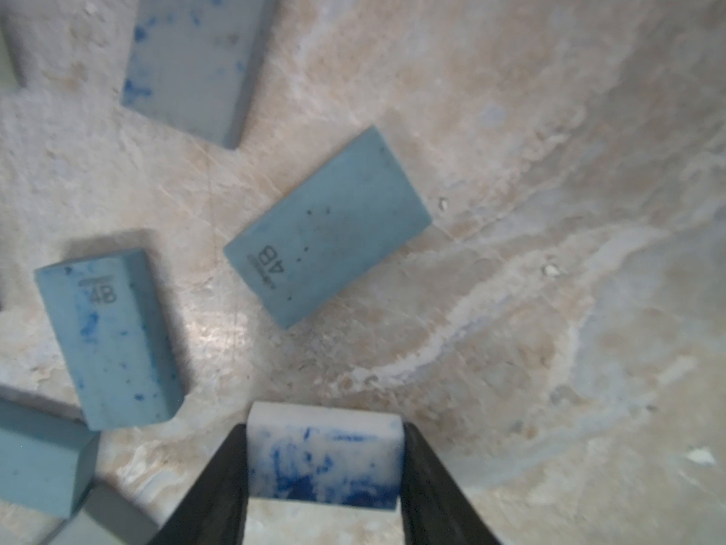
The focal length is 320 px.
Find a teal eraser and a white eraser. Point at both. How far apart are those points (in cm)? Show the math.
Teal eraser: at (98, 293), depth ≈ 8.0 cm
White eraser: at (320, 454), depth ≈ 8.6 cm
Gap in the image plane ≈ 6.9 cm
Depth gap = 8.6 - 8.0 = 0.6 cm
Distance = sqrt(gap in the image plane^2 + depth gap^2) = sqrt(6.9^2 + 0.6^2) = 6.9 cm
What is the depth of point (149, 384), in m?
0.085
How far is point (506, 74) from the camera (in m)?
0.075
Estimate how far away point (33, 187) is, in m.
0.084
